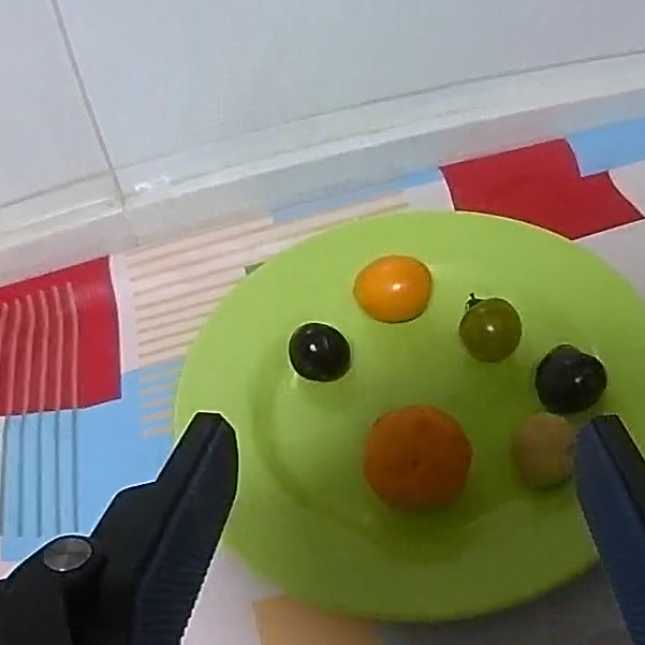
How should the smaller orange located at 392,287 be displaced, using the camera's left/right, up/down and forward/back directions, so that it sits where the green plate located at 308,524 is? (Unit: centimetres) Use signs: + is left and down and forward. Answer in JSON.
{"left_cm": 3.1, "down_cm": 8.8, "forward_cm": -7.4}

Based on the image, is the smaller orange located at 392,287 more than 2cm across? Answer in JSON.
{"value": true}

